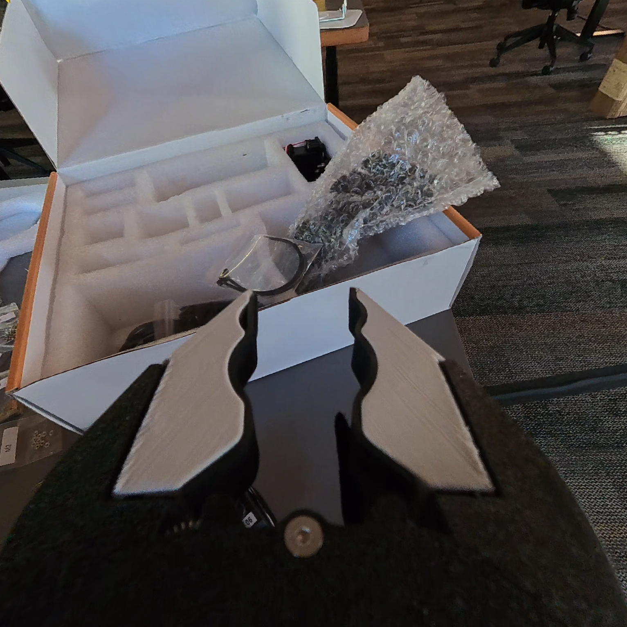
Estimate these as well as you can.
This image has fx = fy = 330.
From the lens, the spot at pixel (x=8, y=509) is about 0.23 m away.
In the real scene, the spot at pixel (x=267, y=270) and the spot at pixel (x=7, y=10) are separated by 0.49 m, point to point.
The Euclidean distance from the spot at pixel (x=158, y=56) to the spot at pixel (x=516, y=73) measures 3.02 m.
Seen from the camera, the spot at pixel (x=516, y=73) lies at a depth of 2.55 m.
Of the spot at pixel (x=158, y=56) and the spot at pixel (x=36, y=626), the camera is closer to the spot at pixel (x=36, y=626).
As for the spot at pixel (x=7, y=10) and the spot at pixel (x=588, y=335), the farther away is the spot at pixel (x=588, y=335).
